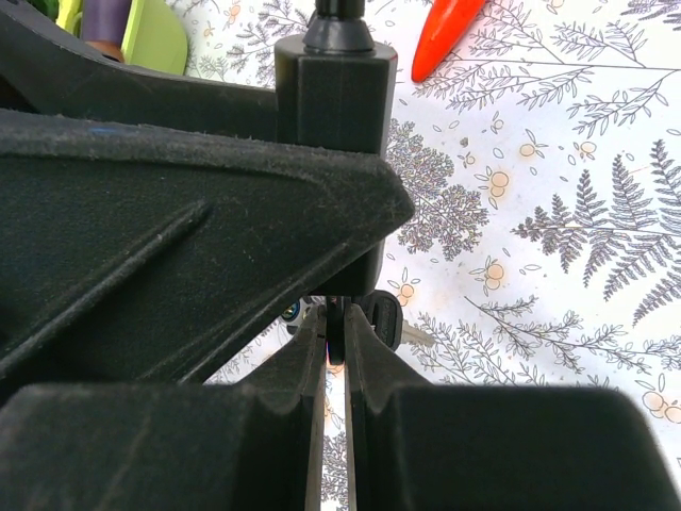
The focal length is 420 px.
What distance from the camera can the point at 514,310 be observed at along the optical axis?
0.843ft

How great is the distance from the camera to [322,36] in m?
0.071

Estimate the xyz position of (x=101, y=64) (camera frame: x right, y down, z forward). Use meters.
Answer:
(-0.068, -0.055, 0.117)

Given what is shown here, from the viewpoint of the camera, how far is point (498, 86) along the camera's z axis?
0.277 m

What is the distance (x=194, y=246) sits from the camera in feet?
0.238

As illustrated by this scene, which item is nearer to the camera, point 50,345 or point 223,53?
point 50,345

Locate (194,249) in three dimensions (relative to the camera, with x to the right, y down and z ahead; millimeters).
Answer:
(-26, -2, 73)

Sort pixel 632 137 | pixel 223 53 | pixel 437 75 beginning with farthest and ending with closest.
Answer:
pixel 223 53
pixel 437 75
pixel 632 137

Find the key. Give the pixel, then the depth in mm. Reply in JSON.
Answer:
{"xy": [380, 318], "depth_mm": 172}

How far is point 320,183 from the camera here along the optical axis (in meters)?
0.071

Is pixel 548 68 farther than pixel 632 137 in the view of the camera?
Yes

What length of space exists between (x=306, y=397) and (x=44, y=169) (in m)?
0.054

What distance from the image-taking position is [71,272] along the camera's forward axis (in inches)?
2.76

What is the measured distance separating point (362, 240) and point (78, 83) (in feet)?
0.333

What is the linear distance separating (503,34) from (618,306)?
0.622 feet

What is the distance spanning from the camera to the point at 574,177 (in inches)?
9.75

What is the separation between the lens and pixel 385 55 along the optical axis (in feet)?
0.232

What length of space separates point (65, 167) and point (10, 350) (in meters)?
0.032
